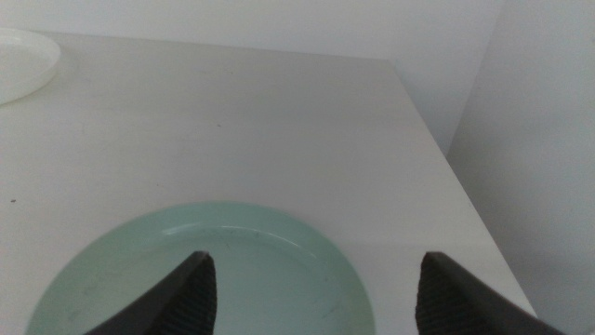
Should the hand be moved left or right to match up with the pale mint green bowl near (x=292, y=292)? left
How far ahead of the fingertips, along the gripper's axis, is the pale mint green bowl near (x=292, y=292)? 12.0 centimetres
